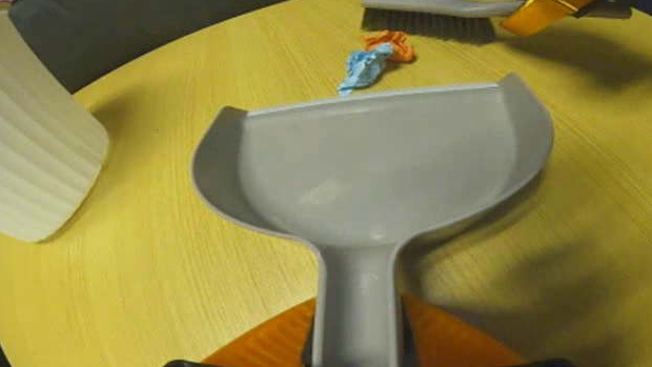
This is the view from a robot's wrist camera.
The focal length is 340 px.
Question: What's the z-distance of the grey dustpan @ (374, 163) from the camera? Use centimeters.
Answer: Around 19.6 centimeters.

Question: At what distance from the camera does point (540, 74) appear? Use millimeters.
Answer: Roughly 243 millimeters from the viewpoint.

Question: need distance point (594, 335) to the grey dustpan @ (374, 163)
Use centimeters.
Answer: It comes to 16.9 centimeters.

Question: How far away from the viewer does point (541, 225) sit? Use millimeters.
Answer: 159 millimeters or so.

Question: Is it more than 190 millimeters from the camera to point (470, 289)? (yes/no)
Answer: no

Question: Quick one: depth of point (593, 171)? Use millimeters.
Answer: 172 millimeters from the camera.

